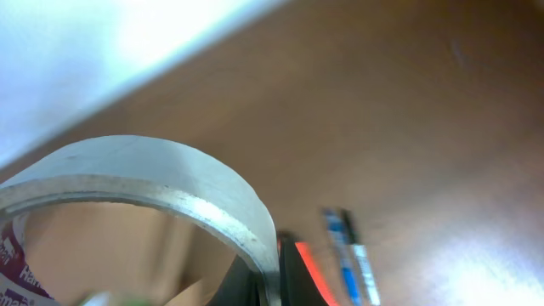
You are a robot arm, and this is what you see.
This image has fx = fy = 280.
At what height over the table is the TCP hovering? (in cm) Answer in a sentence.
I'd estimate 34.4cm.
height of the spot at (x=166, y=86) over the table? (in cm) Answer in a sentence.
Its height is 0.0cm.
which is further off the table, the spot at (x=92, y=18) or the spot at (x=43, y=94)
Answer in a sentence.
The spot at (x=92, y=18) is higher.
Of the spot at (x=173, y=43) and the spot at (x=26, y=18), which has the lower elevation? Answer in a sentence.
It's the spot at (x=173, y=43).
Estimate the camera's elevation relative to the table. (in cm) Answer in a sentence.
The camera is at 44.2cm.
